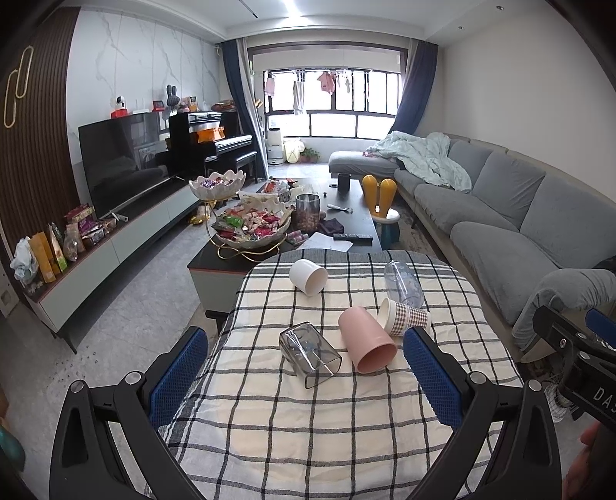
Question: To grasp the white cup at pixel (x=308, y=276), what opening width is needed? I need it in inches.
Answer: 3.4 in

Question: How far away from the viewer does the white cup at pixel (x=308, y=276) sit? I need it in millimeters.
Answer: 479 mm

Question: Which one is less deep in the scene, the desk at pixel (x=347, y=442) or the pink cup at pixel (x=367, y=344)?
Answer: The desk

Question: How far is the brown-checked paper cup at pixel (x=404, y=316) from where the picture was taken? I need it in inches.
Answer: 15.0 in

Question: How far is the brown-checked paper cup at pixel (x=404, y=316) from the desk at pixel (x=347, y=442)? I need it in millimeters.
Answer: 232 mm

